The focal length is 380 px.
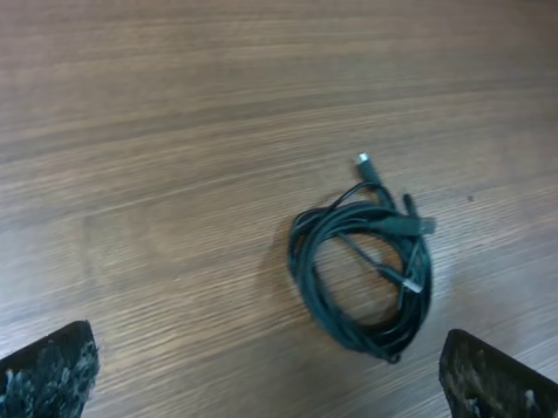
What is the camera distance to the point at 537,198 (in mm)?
366

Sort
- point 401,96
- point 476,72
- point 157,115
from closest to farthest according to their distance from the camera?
point 157,115, point 401,96, point 476,72

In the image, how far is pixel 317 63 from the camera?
0.332 metres

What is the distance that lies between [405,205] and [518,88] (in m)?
0.225

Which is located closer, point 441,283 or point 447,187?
point 441,283

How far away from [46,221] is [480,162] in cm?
35.8

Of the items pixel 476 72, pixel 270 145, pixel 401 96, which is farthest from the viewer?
pixel 476 72

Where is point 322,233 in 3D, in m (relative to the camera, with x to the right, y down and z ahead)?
(0.029, 0.016, 0.255)

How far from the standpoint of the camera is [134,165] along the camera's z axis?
253 millimetres

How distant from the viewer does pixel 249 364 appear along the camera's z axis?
0.236 metres

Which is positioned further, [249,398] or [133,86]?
[133,86]

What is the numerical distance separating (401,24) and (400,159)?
15.7 centimetres

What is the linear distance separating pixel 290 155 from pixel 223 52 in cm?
10.1

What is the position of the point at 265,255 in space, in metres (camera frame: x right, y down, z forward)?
(-0.009, 0.032, 0.262)

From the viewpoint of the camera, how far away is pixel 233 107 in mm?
291

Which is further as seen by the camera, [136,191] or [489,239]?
[489,239]

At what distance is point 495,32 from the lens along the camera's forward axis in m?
0.431

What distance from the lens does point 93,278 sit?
224 mm

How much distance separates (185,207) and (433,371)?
0.694ft

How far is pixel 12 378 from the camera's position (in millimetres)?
65

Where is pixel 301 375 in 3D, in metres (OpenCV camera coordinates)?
(0.015, 0.107, 0.244)

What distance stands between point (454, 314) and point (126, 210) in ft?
0.830

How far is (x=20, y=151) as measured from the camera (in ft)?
0.764
